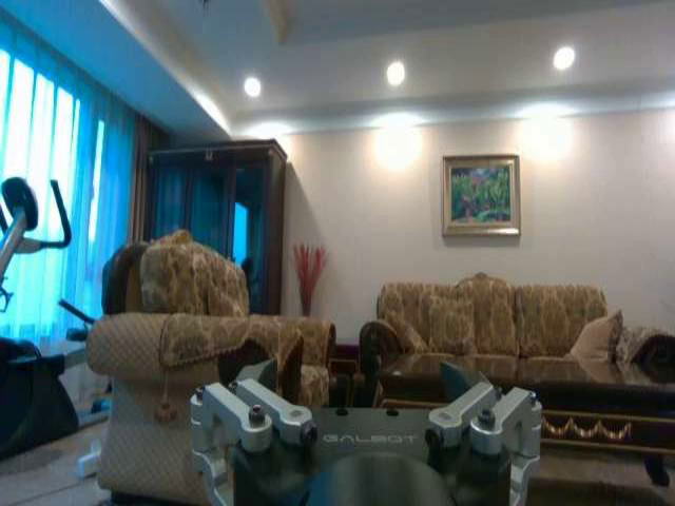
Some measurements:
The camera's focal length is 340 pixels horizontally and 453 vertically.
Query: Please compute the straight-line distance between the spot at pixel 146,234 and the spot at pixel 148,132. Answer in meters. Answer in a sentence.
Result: The distance is about 0.93 m.
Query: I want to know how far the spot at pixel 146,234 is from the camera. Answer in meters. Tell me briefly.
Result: 3.91 m from the camera.
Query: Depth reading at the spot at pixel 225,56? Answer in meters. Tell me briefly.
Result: About 3.34 m.
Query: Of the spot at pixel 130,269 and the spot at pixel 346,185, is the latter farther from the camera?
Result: yes
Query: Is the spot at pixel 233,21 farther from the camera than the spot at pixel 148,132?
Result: no
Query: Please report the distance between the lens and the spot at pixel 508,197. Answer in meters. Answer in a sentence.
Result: Its depth is about 3.61 m.
